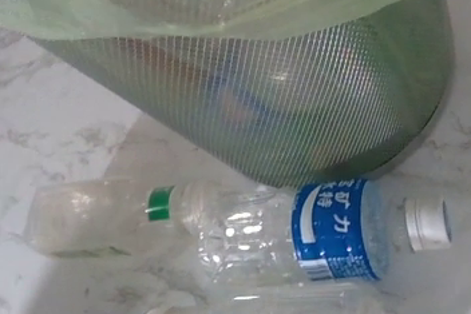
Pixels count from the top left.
Q1. Would nudging the camera leftward bring the white cap at (427, 221) closer to the middle of the view?
A1. No.

Q2. Which side of the photo is the white cap at (427, 221) on, right or left?
A2. Right.

